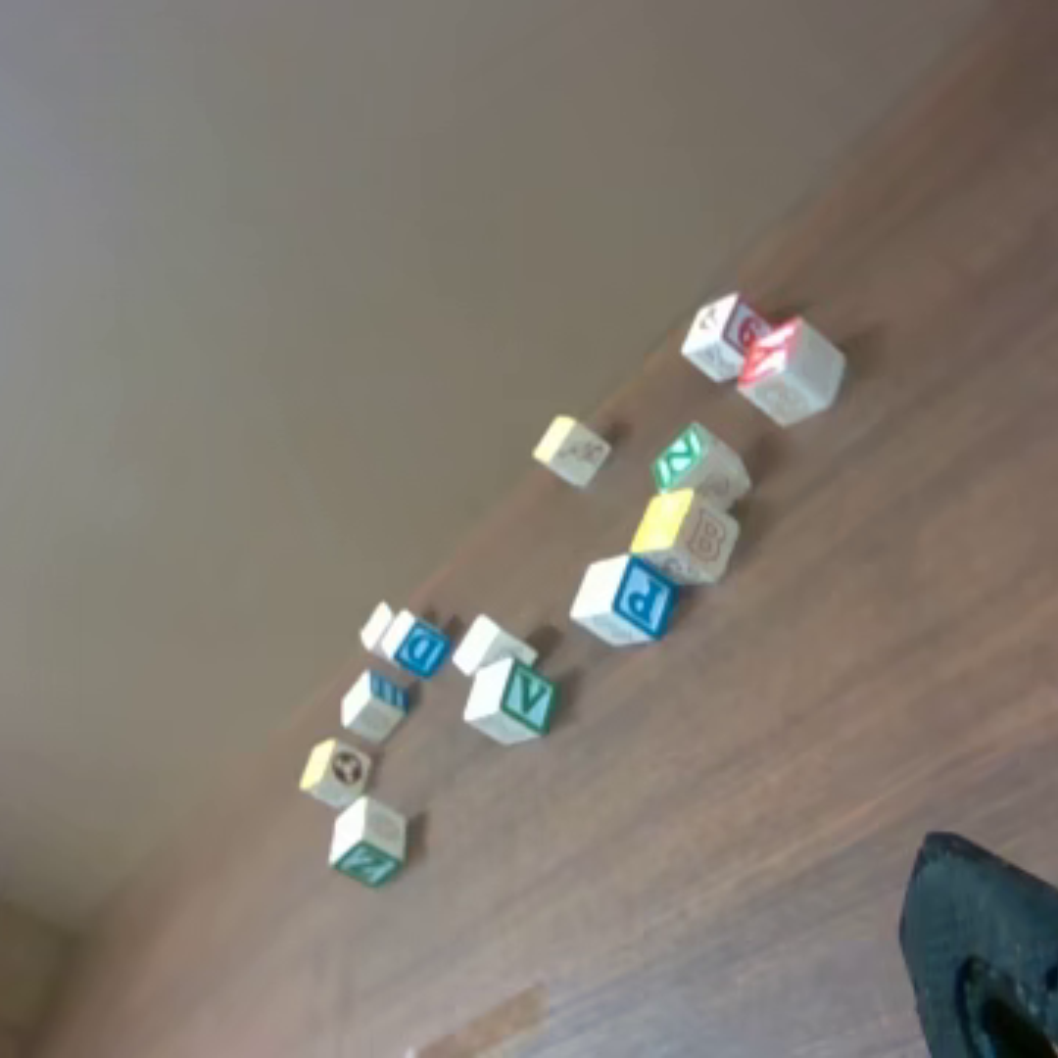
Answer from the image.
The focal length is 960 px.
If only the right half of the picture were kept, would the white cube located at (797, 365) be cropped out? No
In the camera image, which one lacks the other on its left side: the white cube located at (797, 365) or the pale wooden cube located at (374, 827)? The pale wooden cube
